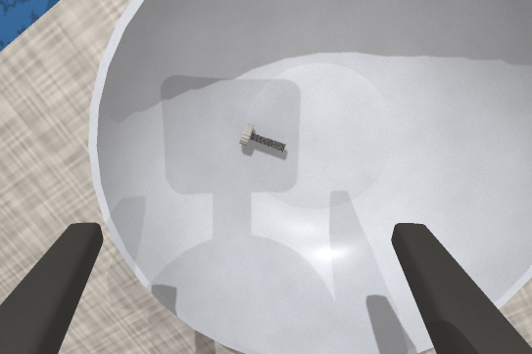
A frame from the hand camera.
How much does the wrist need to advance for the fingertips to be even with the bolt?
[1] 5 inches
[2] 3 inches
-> 2
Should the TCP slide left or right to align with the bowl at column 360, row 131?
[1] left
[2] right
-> 2
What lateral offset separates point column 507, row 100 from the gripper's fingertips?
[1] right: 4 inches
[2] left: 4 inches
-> 1
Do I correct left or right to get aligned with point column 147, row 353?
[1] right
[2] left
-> 2
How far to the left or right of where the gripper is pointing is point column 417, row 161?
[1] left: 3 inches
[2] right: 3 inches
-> 2
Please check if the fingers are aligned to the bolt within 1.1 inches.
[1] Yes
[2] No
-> 1
